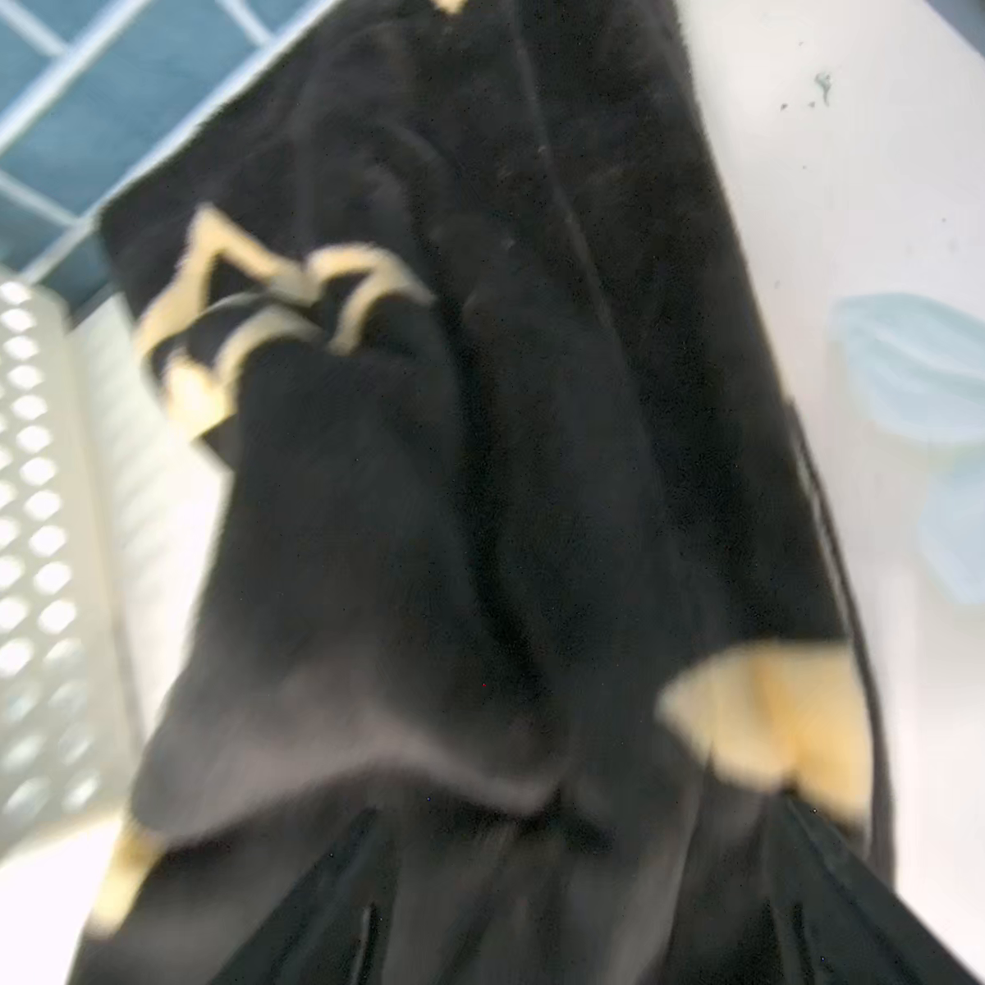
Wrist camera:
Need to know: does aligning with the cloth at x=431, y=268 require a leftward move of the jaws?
Yes.
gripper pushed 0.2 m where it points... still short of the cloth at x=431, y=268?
No.
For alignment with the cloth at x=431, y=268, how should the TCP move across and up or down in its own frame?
0.043 m to the left, then 0.072 m up.
